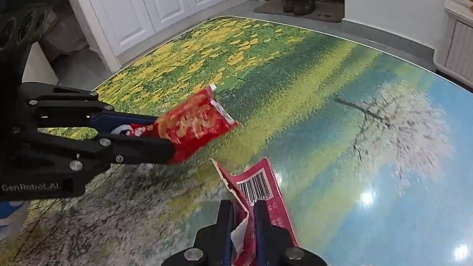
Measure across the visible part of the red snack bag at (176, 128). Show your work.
True size ≈ 3.5 cm
Edge pixels: (168, 111), (189, 156)
Size in the image = sqrt((189 - 168)^2 + (156 - 111)^2) = 50 px
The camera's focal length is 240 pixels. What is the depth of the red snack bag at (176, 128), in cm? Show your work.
Depth = focal length * true size / size in the image = 240 * 3.5 / 50 = 16.8 cm
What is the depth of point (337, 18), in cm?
146.5
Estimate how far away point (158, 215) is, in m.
0.165
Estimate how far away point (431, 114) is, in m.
0.175
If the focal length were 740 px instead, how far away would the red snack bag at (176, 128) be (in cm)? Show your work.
Depth = focal length * true size / size in the image = 740 * 3.5 / 50 = 51.8 cm
